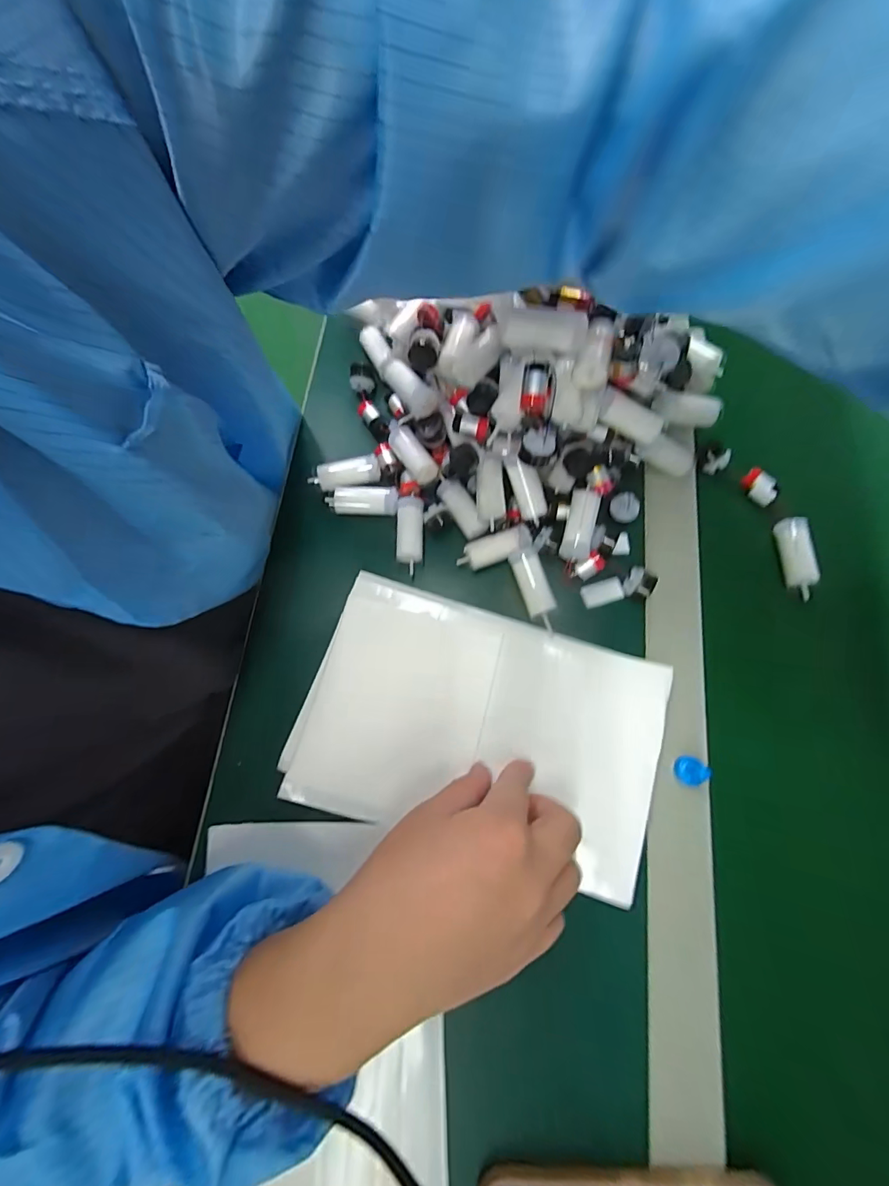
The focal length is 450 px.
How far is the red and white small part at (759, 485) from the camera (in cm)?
35.9
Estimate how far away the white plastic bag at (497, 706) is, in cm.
31.4
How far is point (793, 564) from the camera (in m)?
0.333
